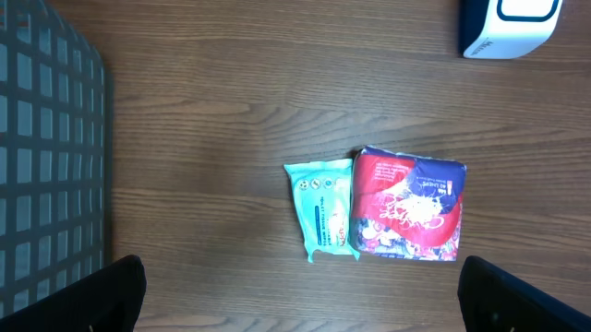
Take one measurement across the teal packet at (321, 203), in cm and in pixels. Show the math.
Real size ≈ 11.5 cm
Endpoints: (318, 161), (325, 251)
Size in the image = √((325 − 318)² + (251 − 161)²) = 90 px
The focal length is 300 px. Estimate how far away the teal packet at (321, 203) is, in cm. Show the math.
Distance from the camera = focal length × real size ÷ size in the image = 300 × 11.5 ÷ 90 = 38.3 cm
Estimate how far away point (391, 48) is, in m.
0.411
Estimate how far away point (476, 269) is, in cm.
8.3
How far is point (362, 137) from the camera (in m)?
0.407
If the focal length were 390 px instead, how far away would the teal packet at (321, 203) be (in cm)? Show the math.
Distance from the camera = focal length × real size ÷ size in the image = 390 × 11.5 ÷ 90 = 49.8 cm
